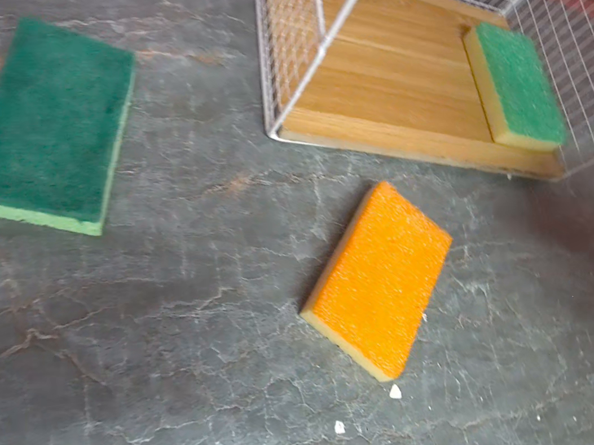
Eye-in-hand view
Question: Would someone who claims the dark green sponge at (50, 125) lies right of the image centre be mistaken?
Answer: yes

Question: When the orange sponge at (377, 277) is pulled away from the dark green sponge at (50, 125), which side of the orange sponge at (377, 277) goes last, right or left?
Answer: left

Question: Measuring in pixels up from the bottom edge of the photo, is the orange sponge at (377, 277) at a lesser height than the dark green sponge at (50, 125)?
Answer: yes

